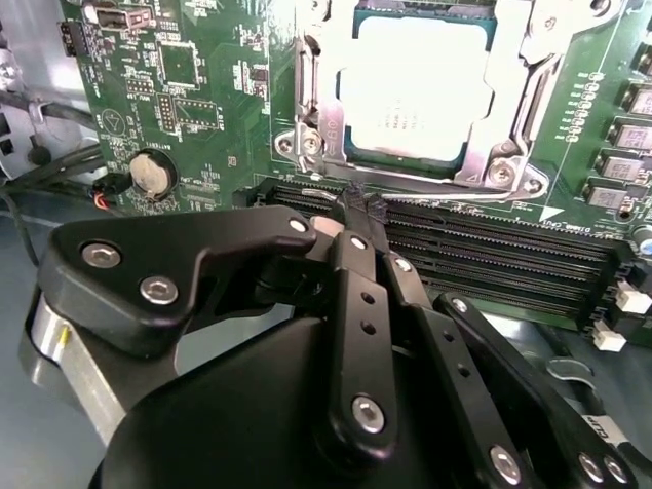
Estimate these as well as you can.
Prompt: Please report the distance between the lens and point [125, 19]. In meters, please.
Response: Around 0.140 m

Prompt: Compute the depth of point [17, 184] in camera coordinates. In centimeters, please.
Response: Around 22.0 cm

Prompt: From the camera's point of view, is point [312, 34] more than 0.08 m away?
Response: Yes

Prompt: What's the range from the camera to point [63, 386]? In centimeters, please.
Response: Around 7.5 cm

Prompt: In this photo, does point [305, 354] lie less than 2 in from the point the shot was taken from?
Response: No

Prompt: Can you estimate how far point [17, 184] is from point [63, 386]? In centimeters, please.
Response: Around 19.7 cm

